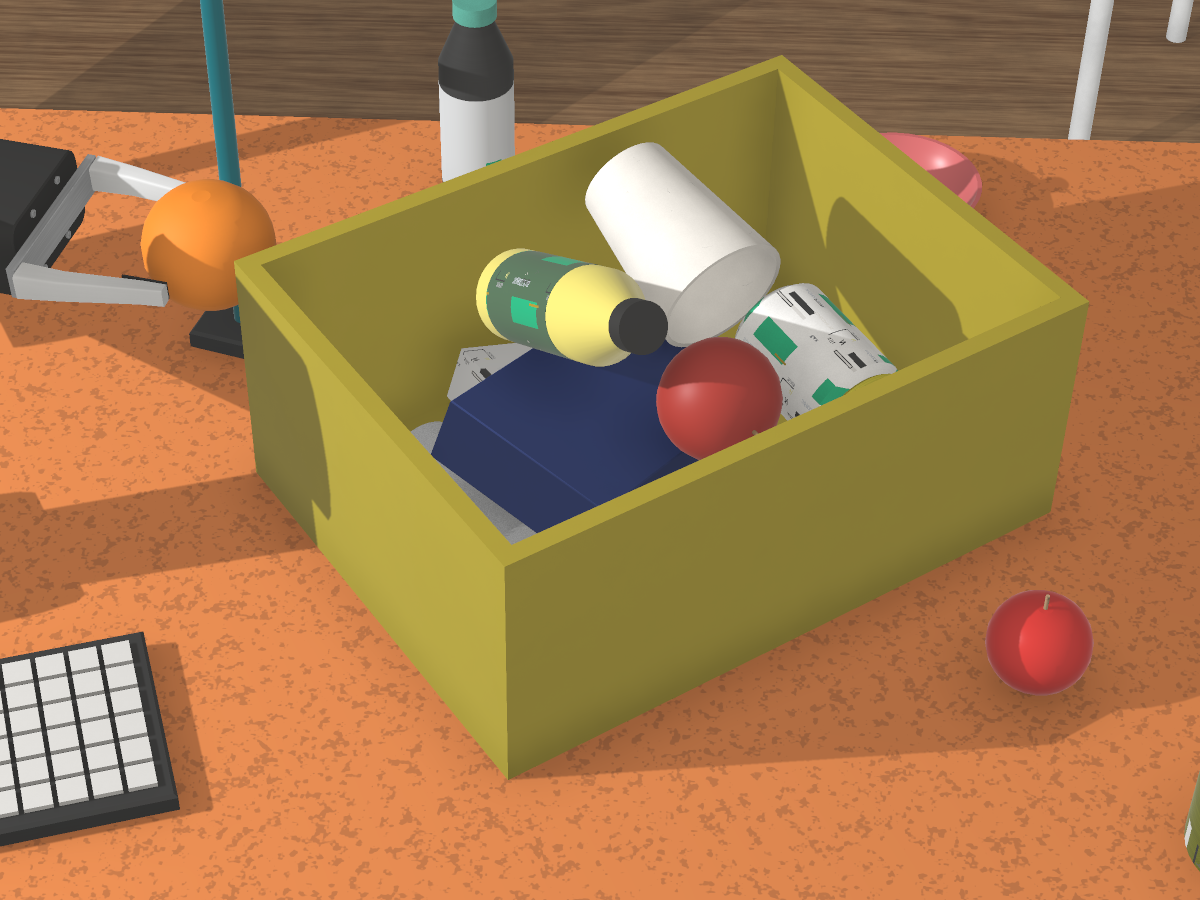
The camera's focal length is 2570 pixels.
From the lens, the bottle seen at (x=475, y=91) is about 1.75 m away.
The camera is separated from the cup seen at (x=680, y=243) by 1.52 m.
From the lens, pixel (x=594, y=116) is about 3.49 m away.
Looking through the camera, pixel (x=826, y=205) is about 1.67 m away.
The camera sees pixel (x=1013, y=378) at a depth of 1.49 m.
The distance separating pixel (x=826, y=205) and pixel (x=1013, y=378) is roughly 0.23 m.
Of pixel (x=1069, y=33) and pixel (x=73, y=665), the shallower in depth is pixel (x=73, y=665).
